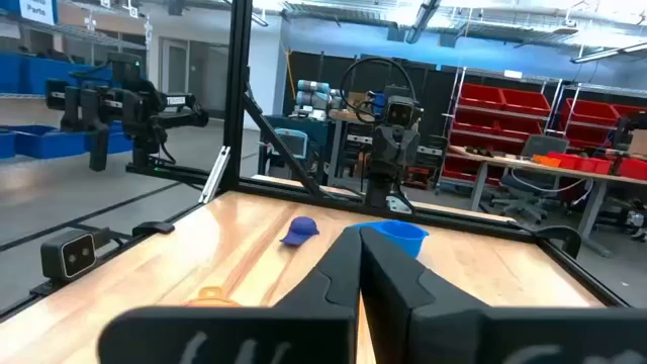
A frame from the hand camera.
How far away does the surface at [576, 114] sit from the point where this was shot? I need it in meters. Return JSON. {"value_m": 3.81}
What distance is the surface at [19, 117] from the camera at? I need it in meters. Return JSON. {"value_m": 2.97}
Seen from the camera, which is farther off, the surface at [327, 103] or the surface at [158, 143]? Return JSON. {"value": "surface at [327, 103]"}
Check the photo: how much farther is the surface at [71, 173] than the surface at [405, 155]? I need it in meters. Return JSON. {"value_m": 2.71}
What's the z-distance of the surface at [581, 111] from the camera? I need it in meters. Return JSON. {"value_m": 3.81}
